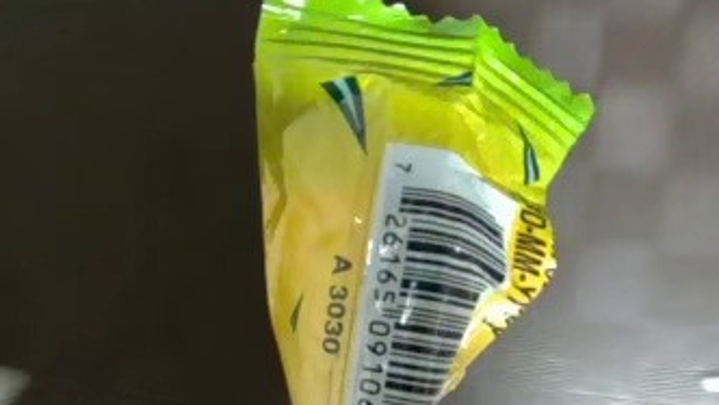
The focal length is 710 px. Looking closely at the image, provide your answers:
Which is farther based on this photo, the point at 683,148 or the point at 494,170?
the point at 683,148

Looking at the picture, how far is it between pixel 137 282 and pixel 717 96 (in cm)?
10.2

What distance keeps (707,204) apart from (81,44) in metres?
0.108

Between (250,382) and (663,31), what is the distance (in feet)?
0.297

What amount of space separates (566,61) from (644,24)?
0.014 m

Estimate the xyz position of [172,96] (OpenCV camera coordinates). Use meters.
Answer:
(-0.032, -0.018, 0.118)

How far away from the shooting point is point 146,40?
11.8 centimetres

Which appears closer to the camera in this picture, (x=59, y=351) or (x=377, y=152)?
(x=377, y=152)

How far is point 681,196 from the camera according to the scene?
0.118 meters

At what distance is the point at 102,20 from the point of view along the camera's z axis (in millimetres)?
117

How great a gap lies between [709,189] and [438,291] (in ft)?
0.220

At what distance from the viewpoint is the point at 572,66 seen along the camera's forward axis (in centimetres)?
11.8

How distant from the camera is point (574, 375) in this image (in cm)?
11.9

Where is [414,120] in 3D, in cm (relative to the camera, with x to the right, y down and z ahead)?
(0.6, -0.9, 8.1)

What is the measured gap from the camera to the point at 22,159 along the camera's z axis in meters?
0.118

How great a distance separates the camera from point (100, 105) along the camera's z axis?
4.64 inches

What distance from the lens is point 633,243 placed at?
0.389 feet

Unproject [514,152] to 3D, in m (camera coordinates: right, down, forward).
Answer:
(0.019, -0.006, 0.085)

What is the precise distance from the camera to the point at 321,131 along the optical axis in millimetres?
84

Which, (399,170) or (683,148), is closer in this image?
(399,170)

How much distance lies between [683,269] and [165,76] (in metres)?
0.093
